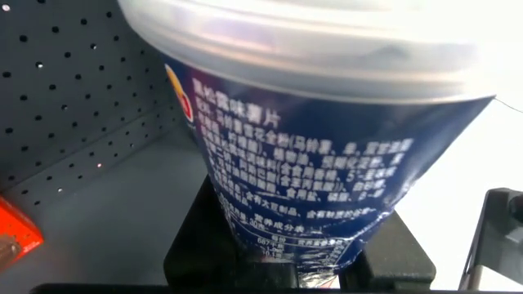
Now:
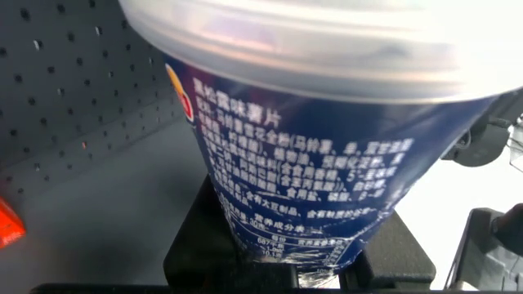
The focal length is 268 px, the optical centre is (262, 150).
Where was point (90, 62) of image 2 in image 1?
[88, 76]
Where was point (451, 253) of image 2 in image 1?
[468, 237]
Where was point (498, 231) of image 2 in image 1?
[517, 211]
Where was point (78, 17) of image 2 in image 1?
[73, 35]
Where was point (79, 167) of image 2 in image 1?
[89, 177]
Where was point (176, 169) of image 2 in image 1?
[181, 173]
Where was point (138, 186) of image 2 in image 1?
[146, 192]
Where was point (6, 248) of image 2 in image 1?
[26, 256]
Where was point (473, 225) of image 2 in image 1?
[490, 207]
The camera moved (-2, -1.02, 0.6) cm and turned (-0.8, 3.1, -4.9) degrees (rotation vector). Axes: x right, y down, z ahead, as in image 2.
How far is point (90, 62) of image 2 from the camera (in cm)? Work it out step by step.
Match in image 1: (88, 76)
Lens distortion: small
With the camera's turn undone = (88, 76) rotated by (0.8, -3.1, 4.9) degrees = (73, 53)
Parallax in x = 73 - 90 = -17 px
Pixels from centre = 73 - 262 = -189 px
Depth = (focal length × move right - pixels from centre × move ahead) / parallax = (268 × (-2) - (-189) × 0.6) / (-17) = (-536 - (-113.4)) / (-17) = -422.6 / (-17) = 24.9 cm
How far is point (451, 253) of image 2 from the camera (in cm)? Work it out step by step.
Match in image 1: (468, 237)
Lens distortion: small
With the camera's turn undone = (468, 237) rotated by (0.8, -3.1, 4.9) degrees = (437, 246)
Parallax in x = 437 - 451 = -14 px
Pixels from centre = 437 - 262 = 175 px
Depth = (focal length × move right - pixels from centre × move ahead) / parallax = (268 × (-2) - 175 × 0.6) / (-14) = (-536 - 105) / (-14) = -641 / (-14) = 45.8 cm
